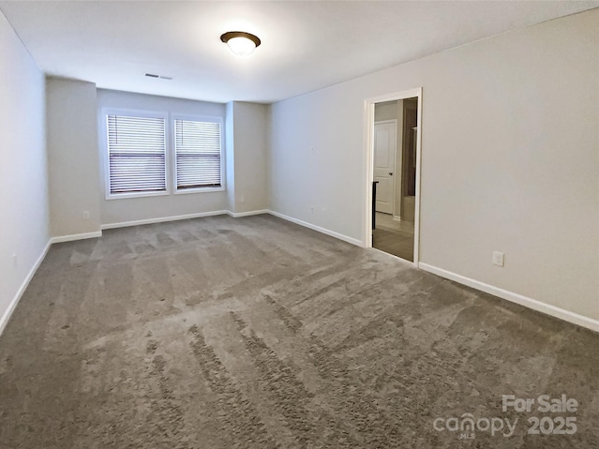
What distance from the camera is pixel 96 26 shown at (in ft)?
9.86

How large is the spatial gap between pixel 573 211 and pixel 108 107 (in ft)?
21.9

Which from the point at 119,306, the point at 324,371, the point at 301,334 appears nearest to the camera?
the point at 324,371

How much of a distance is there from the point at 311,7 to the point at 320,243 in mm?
3251

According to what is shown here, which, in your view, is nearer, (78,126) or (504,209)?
(504,209)

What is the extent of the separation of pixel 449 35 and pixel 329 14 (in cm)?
121

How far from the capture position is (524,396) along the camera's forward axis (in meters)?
1.90

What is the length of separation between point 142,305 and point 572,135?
3.88 metres

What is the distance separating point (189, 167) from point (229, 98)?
5.31ft

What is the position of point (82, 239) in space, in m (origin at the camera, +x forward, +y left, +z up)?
(5.39, 3.46, -0.24)

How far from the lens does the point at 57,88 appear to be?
500 cm

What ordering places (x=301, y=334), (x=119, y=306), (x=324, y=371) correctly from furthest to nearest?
(x=119, y=306) > (x=301, y=334) > (x=324, y=371)

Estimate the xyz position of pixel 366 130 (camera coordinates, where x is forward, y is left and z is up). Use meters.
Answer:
(4.73, -0.93, 1.31)

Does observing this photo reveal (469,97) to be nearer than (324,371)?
No

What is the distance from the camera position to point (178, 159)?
6881mm

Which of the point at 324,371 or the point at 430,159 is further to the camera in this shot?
the point at 430,159

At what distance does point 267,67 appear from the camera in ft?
14.0

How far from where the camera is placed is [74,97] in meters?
5.13

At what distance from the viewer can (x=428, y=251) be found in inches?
156

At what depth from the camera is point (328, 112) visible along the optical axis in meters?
5.44

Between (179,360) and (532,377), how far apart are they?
7.29 feet

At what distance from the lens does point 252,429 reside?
65.6 inches

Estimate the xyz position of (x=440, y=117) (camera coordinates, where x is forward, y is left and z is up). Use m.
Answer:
(3.68, -1.52, 1.16)
